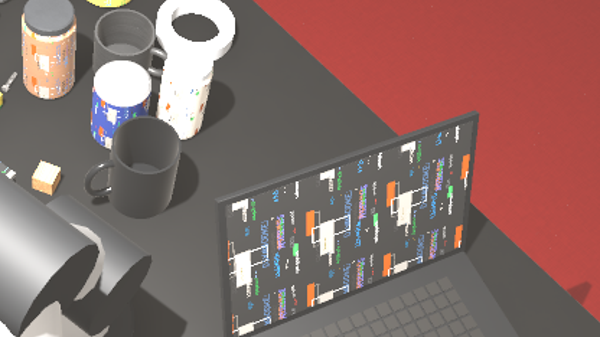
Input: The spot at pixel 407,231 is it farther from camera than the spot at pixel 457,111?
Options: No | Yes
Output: No
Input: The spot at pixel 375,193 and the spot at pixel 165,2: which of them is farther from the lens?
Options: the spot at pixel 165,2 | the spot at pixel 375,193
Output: the spot at pixel 165,2
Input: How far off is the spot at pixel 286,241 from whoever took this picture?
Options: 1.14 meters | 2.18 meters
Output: 1.14 meters
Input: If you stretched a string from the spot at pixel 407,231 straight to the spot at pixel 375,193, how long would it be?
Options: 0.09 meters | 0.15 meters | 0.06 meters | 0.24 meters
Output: 0.09 meters
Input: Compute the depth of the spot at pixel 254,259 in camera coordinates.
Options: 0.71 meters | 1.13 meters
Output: 1.13 meters
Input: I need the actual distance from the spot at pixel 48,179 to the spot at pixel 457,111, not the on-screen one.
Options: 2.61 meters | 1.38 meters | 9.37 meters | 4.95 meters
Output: 1.38 meters
